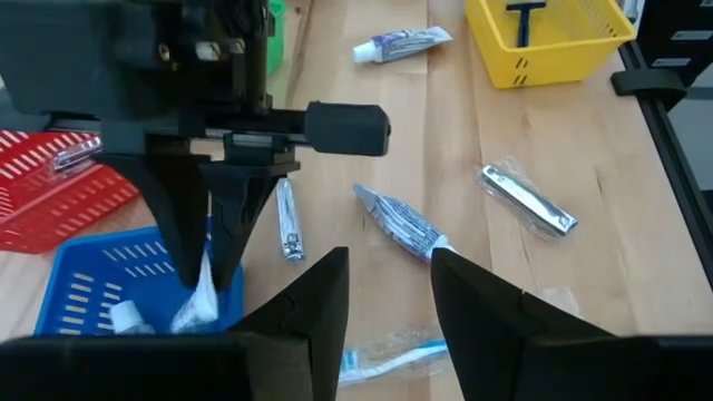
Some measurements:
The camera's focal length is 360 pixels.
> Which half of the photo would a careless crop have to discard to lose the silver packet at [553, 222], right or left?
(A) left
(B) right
B
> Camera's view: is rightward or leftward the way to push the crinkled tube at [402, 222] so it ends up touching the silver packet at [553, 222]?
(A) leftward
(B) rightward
B
